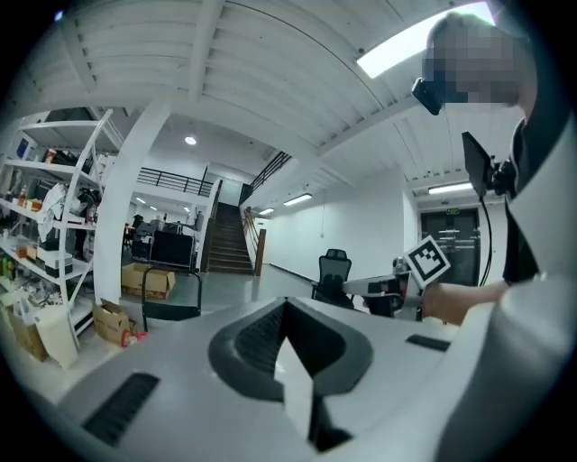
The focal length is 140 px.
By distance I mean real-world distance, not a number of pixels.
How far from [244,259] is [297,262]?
1631 millimetres

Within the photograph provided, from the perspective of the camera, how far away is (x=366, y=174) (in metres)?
2.566

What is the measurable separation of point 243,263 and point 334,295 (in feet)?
8.921

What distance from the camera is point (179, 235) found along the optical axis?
2.307 m

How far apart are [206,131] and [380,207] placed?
6.938m

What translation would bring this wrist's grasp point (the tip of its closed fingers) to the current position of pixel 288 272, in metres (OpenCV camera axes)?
(0.049, 1.327, 4.317)

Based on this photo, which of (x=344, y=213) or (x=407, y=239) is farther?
(x=344, y=213)

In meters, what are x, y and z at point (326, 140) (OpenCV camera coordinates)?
(0.650, -1.470, 1.902)

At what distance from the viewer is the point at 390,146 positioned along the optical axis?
5.435ft

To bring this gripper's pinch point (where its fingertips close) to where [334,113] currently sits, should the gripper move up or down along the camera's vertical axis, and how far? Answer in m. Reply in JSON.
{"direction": "up", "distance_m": 1.589}

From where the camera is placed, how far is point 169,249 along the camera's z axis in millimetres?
2173

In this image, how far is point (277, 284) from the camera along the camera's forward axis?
117.42 inches

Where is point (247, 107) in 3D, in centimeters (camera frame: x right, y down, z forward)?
(-52.9, -169.0, 143.9)

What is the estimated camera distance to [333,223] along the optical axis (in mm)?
3248

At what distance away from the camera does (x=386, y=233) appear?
211.6 cm

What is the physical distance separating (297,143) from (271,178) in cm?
196.8

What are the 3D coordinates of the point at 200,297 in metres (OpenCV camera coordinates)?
(-0.741, 0.569, 0.998)

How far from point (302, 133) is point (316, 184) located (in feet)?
5.601

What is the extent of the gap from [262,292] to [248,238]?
2.926 m

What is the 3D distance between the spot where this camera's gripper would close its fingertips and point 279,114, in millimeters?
2194

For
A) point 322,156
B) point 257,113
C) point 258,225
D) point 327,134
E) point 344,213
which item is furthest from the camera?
point 258,225

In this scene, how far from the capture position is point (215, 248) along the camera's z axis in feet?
12.239

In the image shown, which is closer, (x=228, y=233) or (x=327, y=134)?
(x=327, y=134)

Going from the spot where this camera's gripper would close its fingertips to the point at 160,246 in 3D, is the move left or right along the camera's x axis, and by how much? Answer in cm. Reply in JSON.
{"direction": "left", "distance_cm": 244.9}

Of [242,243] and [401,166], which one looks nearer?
[401,166]

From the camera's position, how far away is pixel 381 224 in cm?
221.7

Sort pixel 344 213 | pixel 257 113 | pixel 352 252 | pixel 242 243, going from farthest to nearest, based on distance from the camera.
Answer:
pixel 242 243
pixel 344 213
pixel 352 252
pixel 257 113
